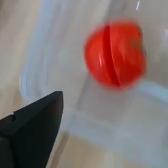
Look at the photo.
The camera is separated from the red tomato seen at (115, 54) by 16 centimetres.
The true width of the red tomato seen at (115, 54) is 5 centimetres.
